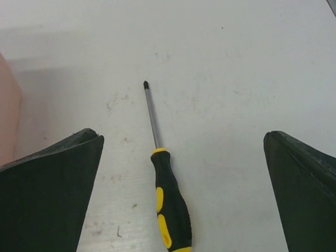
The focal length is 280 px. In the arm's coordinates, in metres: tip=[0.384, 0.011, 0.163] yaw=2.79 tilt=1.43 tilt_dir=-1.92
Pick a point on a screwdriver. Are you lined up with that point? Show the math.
Screwdriver: at (159, 163)
Spot straight below the gripper: (184, 198)
Offset right in the image ≈ -0.026 m
Offset up in the image ≈ 0.035 m
Image right, in the arm's axes = (cos(yaw), sin(yaw)) = (cos(2.79), sin(2.79)) = (-0.939, 0.344)
Image up, in the arm's axes = (-sin(yaw), cos(yaw)) = (-0.344, -0.939)
Move = offset right × image right + offset up × image up = -0.026 × (-0.939, 0.344) + 0.035 × (-0.344, -0.939) = (0.012, -0.042) m
Goal = tip + move = (0.384, 0.011) + (0.012, -0.042) = (0.396, -0.031) m
Distance to move = √(0.012² + (-0.042)²) = 0.044 m
Lined up (within 0.02 m)? 0.044 ≥ 0.02, so no
